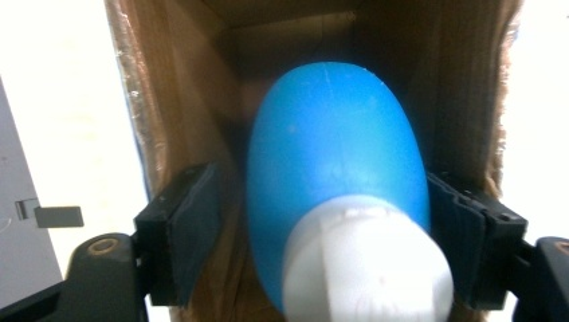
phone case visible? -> no
Let me know the depth of the surface at <490, 163>. I need it in cm. Number only. -> 6.8
Any brown cardboard walls in view? -> yes
